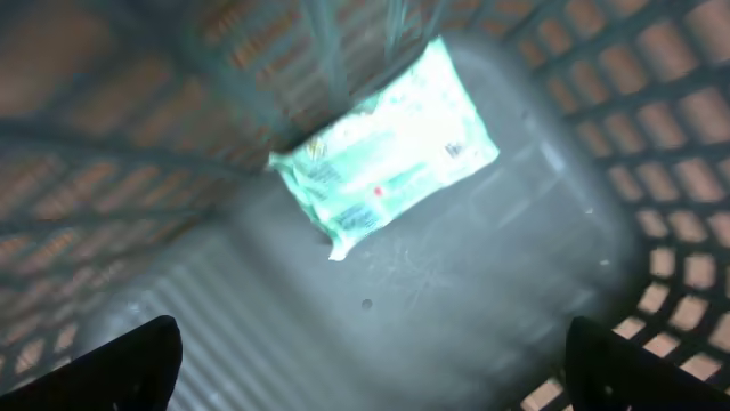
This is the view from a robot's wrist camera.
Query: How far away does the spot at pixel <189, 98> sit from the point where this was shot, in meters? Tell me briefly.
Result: The distance between the lens and the spot at pixel <189, 98> is 0.121 m.
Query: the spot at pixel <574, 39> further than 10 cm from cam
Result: yes
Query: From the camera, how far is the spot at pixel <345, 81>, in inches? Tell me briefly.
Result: In camera coordinates, the spot at pixel <345, 81> has a depth of 7.6 in.
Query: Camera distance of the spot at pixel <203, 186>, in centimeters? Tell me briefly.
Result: Looking through the camera, the spot at pixel <203, 186> is about 19.3 cm away.
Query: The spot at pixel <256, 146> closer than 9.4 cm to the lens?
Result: no
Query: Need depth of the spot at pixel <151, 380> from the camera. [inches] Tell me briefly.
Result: In camera coordinates, the spot at pixel <151, 380> has a depth of 3.3 in.
